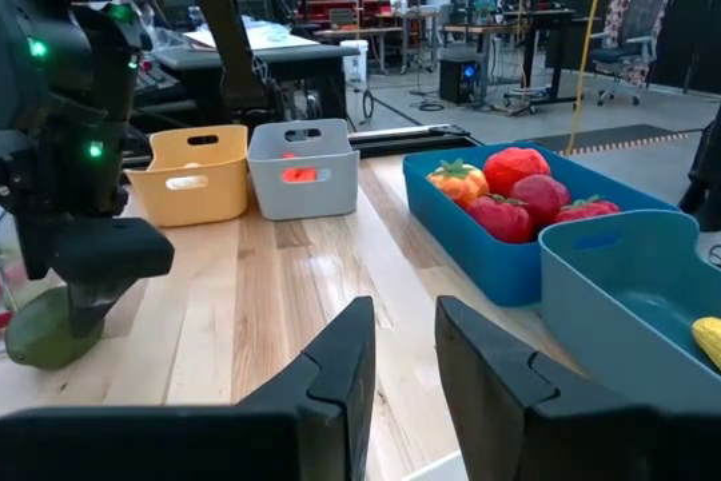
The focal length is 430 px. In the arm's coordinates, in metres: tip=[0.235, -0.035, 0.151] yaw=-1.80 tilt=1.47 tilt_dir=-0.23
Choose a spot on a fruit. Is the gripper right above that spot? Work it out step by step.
Fruit: at (51, 333)
Where the gripper would land: below the picture
Offset right in the picture ≈ -0.243 m
Offset up in the picture ≈ 0.162 m
Picture right, in the arm's axes = (cos(yaw), sin(yaw)) = (cos(-1.80), sin(-1.80)) = (-0.227, -0.974)
Picture up, in the arm's axes = (-sin(yaw), cos(yaw)) = (0.974, -0.227)
Move = offset right * picture right + offset up * picture up = -0.243 * (-0.227, -0.974) + 0.162 * (0.974, -0.227) = (0.213, 0.200) m
Goal = tip + move = (0.235, -0.035) + (0.213, 0.200) = (0.448, 0.165) m
Length of the move = sqrt(0.213^2 + 0.200^2) = 0.292 m
Lined up (within 0.02 m)? 0.292 >= 0.02, so no
